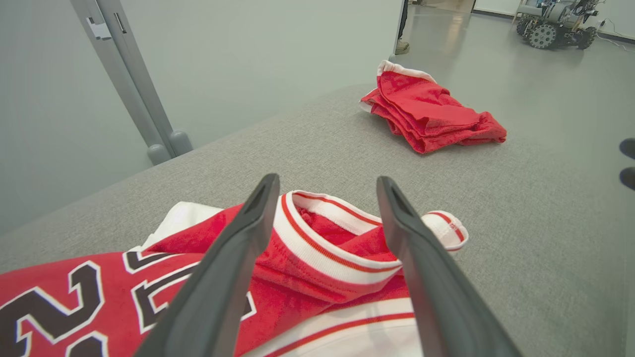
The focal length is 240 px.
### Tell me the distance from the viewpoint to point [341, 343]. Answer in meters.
0.143 metres

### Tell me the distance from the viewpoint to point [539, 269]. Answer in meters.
0.199 metres

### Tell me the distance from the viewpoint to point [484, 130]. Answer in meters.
0.300 metres

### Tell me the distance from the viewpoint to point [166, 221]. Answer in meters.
0.203 metres

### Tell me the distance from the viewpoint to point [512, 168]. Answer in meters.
0.296 metres

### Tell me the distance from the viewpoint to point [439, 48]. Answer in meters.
2.132 metres

